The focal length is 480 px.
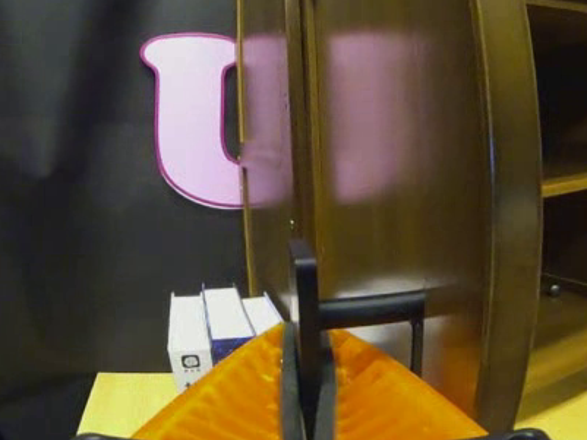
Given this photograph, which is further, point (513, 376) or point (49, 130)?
point (49, 130)

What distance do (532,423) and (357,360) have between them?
22.91 inches

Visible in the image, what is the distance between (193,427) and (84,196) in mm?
599

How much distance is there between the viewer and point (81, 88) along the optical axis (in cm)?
56.8

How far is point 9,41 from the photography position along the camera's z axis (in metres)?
0.473

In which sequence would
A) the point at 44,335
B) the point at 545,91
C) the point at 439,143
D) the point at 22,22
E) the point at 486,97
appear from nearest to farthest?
the point at 486,97, the point at 439,143, the point at 22,22, the point at 44,335, the point at 545,91

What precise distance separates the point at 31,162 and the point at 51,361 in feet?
1.110

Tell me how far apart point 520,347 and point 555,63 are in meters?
0.787

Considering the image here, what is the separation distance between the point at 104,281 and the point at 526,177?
66.2cm

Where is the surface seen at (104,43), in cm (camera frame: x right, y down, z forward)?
(-27.1, -27.0, 57.7)

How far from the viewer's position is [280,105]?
37.8 cm

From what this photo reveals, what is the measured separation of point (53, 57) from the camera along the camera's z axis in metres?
0.527

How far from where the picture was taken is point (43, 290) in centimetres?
59.4

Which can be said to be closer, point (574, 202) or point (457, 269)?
point (457, 269)

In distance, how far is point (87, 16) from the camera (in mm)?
542

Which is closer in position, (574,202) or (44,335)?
(44,335)

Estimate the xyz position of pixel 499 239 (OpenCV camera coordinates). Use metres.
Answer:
(0.054, 0.008, 0.116)

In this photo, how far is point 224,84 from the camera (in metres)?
0.676

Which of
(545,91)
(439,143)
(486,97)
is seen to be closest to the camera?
(486,97)

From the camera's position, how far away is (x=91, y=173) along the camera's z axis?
0.619 m

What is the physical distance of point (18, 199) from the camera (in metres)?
0.534

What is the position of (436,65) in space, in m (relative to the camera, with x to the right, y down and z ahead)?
(0.046, -0.054, 0.134)

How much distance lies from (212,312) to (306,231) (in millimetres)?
140
